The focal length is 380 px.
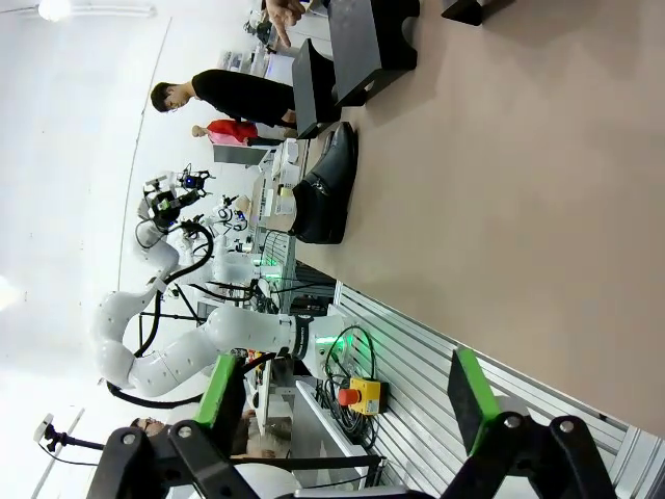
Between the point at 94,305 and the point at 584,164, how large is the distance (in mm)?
5302

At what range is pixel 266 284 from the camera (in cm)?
216.4

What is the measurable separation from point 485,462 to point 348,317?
3.261ft

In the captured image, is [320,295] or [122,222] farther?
[122,222]

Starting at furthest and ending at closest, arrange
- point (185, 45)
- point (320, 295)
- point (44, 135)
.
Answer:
point (185, 45) → point (44, 135) → point (320, 295)

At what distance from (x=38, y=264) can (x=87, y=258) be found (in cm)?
74.6

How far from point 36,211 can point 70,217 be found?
52.5 cm

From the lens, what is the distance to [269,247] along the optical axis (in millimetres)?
2700

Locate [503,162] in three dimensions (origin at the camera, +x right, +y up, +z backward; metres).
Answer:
(0.174, 0.096, -0.350)

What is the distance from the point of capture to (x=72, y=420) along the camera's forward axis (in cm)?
298.4

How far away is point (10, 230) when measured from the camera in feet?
12.13

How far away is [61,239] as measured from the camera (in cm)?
404.5

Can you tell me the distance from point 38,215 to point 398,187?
5.20 meters

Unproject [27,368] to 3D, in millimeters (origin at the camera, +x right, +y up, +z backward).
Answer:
(-4050, -1478, -3634)

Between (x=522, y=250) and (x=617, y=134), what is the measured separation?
0.455 ft

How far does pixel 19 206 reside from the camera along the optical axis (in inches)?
147.03

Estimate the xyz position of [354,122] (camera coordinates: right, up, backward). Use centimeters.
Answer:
(4.8, 30.2, -80.7)

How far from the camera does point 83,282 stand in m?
4.20

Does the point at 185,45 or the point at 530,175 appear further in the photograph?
the point at 185,45

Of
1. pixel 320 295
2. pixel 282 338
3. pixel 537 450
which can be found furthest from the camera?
pixel 320 295

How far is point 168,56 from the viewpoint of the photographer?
4.62m

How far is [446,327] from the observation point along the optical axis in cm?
41.4

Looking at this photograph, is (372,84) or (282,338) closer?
(372,84)
